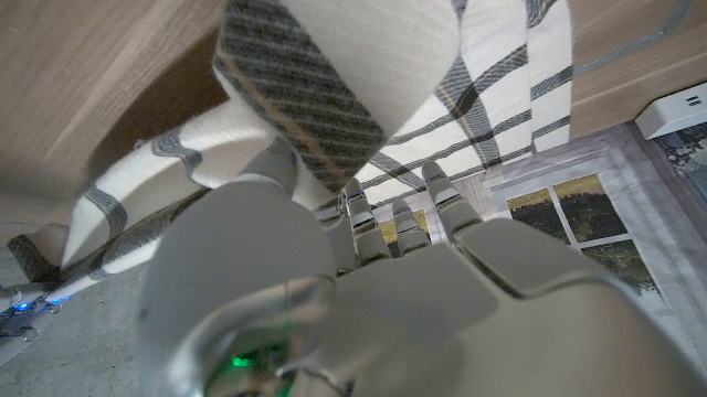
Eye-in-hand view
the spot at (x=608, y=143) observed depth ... 51 centimetres
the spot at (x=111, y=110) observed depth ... 27 centimetres
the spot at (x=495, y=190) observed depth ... 60 centimetres
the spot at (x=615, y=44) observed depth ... 29 centimetres
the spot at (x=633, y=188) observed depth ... 47 centimetres
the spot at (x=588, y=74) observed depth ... 33 centimetres
